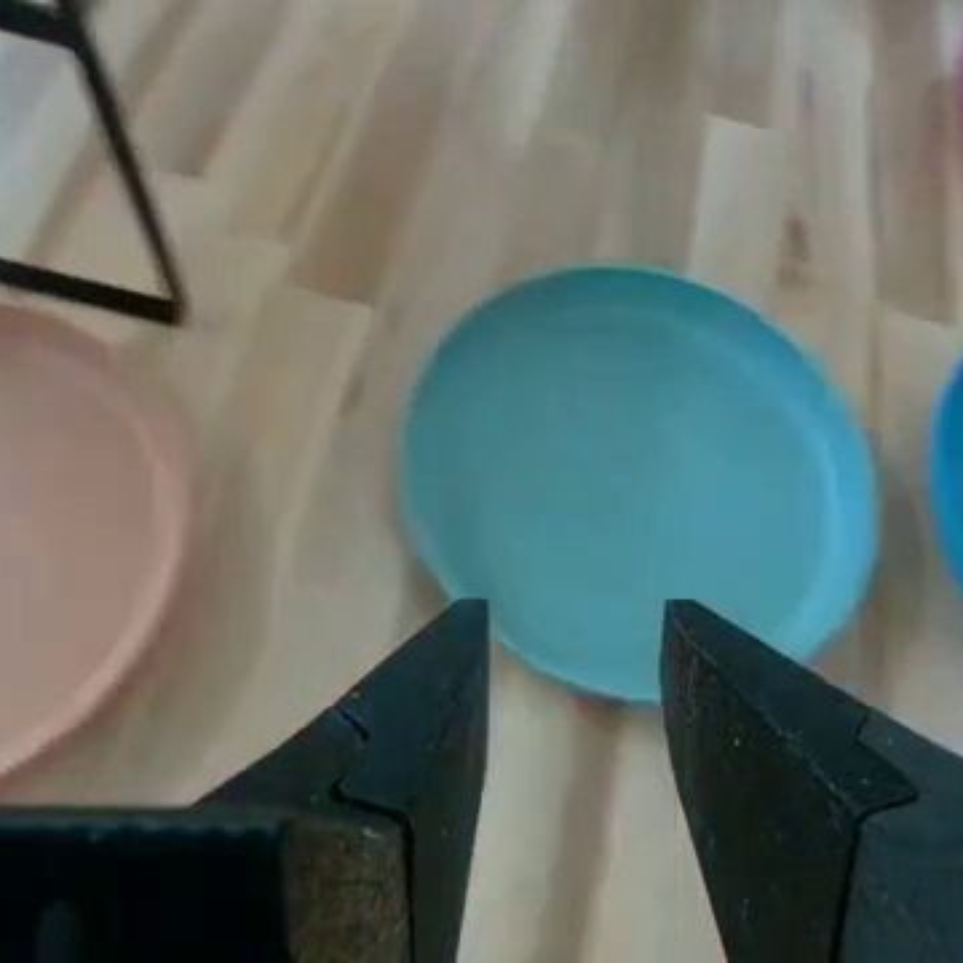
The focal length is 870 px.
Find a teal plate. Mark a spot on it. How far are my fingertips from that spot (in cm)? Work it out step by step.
Where the fingertips would meet: pixel (588, 640), depth ~ 11.0 cm
Teal plate: pixel (637, 482), depth ~ 34.9 cm
Forward = object depth - fingertip depth = 34.9 - 11.0 = 23.9 cm
Right of the fingertips ~ 4.2 cm
Down from the fingertips ~ -2.1 cm
Total distance = sqrt(forward**2 + right**2 + down**2) = sqrt(23.9**2 + 4.2**2 + (-2.1)**2) = 24.4 cm
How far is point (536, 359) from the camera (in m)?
0.365
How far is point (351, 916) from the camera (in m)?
0.041
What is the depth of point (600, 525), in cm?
33.8
